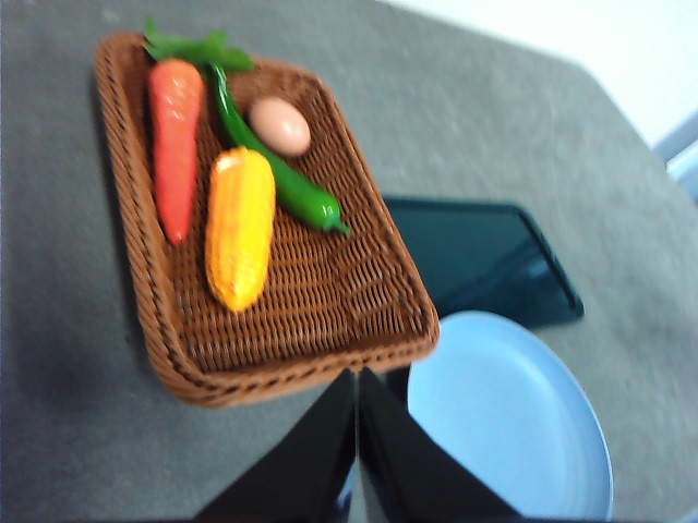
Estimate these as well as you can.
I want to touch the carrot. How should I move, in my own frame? Left: 131 millimetres, up: 27 millimetres, forward: 257 millimetres.
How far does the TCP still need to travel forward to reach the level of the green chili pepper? About 293 millimetres.
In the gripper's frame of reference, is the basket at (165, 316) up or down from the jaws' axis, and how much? Down: 49 millimetres.
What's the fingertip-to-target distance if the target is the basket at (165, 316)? About 176 millimetres.
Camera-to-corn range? About 328 millimetres.
